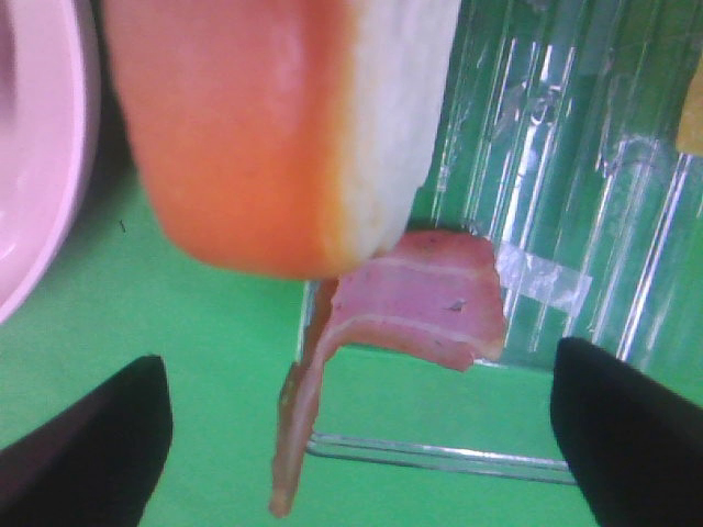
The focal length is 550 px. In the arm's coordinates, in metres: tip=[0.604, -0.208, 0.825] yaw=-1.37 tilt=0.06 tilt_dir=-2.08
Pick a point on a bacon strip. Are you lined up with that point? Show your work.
Bacon strip: at (423, 301)
Where the gripper would land: (339, 269)
Gap right in the picture: about 0.029 m
Gap up in the picture: about -0.016 m
Picture right, in the arm's axes = (cos(yaw), sin(yaw)) = (cos(-1.37), sin(-1.37)) = (0.199, -0.980)
Picture up, in the arm's axes = (-sin(yaw), cos(yaw)) = (0.980, 0.199)
Move = gap right * picture right + gap up * picture up = 0.029 * (0.199, -0.980) + (-0.016) * (0.980, 0.199) = (-0.010, -0.032) m
New position = tip + move = (0.604, -0.208) + (-0.010, -0.032) = (0.594, -0.240) m
Distance to move = sqrt((-0.010)^2 + (-0.032)^2) = 0.034 m
Lined up (within 0.02 m)? 0.034 >= 0.02, so no
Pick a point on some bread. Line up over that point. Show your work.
Bread: at (281, 115)
Where the gripper would land: (339, 269)
Gap right in the picture: about -0.011 m
Gap up in the picture: about 0.068 m
Picture right, in the arm's axes = (cos(yaw), sin(yaw)) = (cos(-1.37), sin(-1.37)) = (0.199, -0.980)
Picture up, in the arm's axes = (-sin(yaw), cos(yaw)) = (0.980, 0.199)
Move = gap right * picture right + gap up * picture up = -0.011 * (0.199, -0.980) + 0.068 * (0.980, 0.199) = (0.064, 0.024) m
New position = tip + move = (0.604, -0.208) + (0.064, 0.024) = (0.668, -0.184) m
Distance to move = sqrt(0.064^2 + 0.024^2) = 0.068 m
Lined up already (within 0.02 m)? 0.068 >= 0.02, so no
